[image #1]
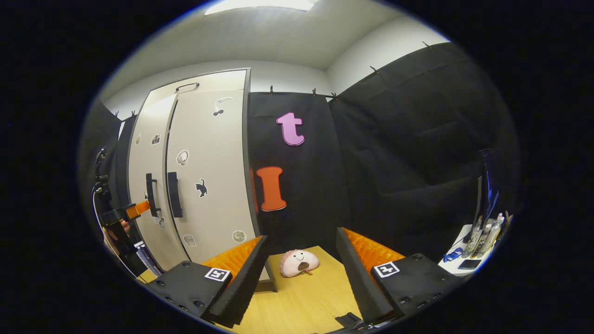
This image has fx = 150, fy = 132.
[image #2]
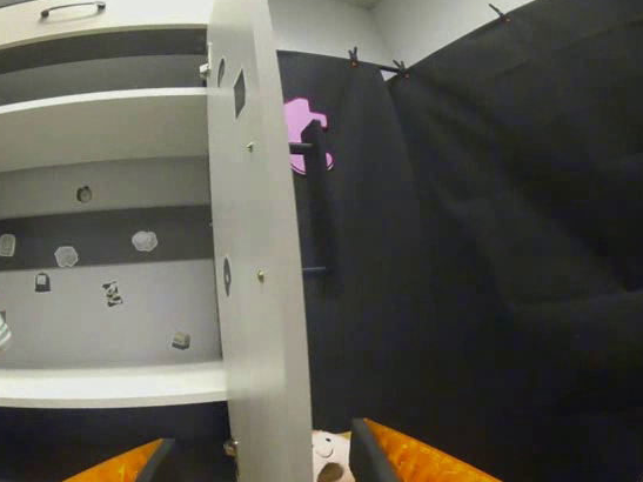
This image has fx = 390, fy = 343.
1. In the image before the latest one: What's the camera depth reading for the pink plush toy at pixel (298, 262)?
0.72 m
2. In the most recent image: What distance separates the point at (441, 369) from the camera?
1.19 m
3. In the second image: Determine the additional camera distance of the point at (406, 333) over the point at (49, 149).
0.61 m
